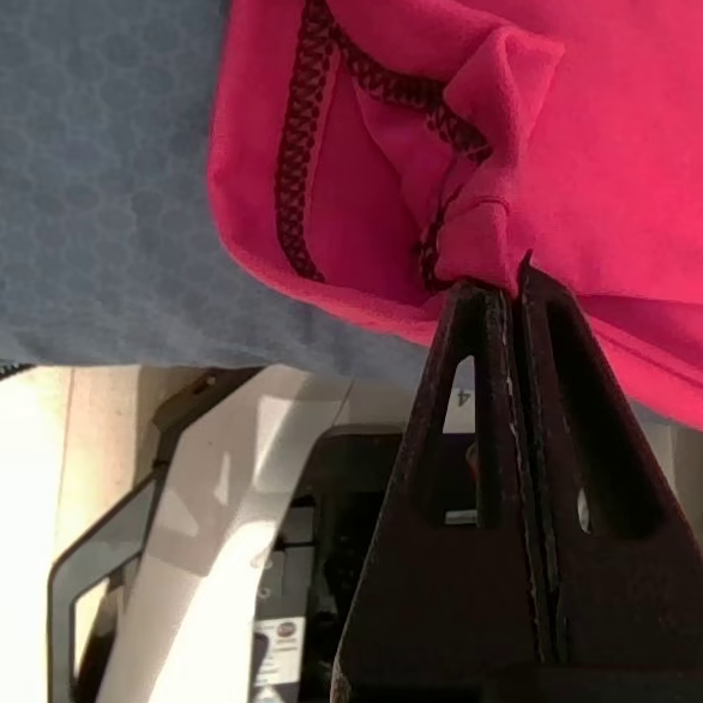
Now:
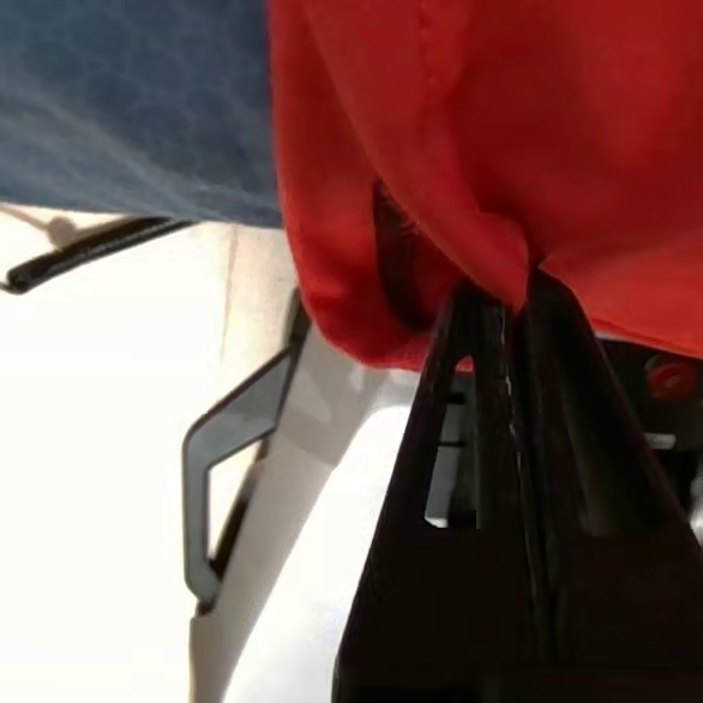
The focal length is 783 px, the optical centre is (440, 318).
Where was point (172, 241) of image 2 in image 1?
[5, 388]
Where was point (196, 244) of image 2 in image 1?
[30, 388]
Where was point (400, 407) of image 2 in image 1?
[262, 512]
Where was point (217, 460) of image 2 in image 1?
[84, 589]
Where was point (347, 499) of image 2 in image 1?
[219, 605]
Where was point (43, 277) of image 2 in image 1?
out of view
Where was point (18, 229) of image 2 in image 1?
out of view
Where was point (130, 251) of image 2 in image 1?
out of view
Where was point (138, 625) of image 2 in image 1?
out of view
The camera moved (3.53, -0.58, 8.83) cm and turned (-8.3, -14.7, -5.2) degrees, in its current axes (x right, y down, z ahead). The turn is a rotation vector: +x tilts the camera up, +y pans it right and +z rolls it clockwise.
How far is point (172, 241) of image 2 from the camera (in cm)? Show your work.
Match in image 1: (5, 388)
Lens distortion: small
Without the rotation = (5, 388) rotated by (8.3, 14.7, 5.2) degrees = (240, 245)
Parallax in x = 240 − 172 = 68 px
Pixels from centre = 240 − 440 = -200 px
Depth = (focal length × move right − pixels from centre × move ahead) / parallax = (783 × 3.53 − (-200) × 8.83) / 68 = (2763.99 − (-1766)) / 68 = 4529.99 / 68 = 66.6 cm
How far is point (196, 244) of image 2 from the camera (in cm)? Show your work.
Match in image 1: (30, 388)
Lens distortion: small
Without the rotation = (30, 388) rotated by (8.3, 14.7, 5.2) degrees = (261, 247)
Parallax in x = 261 − 196 = 65 px
Pixels from centre = 261 − 440 = -179 px
Depth = (focal length × move right − pixels from centre × move ahead) / parallax = (783 × 3.53 − (-179) × 8.83) / 65 = (2763.99 − (-1580.57)) / 65 = 4344.56 / 65 = 66.8 cm
